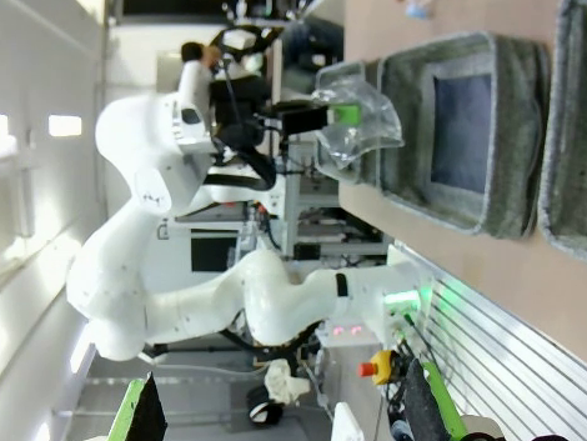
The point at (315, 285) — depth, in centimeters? 97.6
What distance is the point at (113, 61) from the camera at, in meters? 5.633
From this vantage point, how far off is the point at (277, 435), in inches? 147.0
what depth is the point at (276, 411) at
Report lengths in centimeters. 374.7
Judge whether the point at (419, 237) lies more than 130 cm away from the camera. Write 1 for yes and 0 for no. 0
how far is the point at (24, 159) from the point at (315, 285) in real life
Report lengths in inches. 124.1
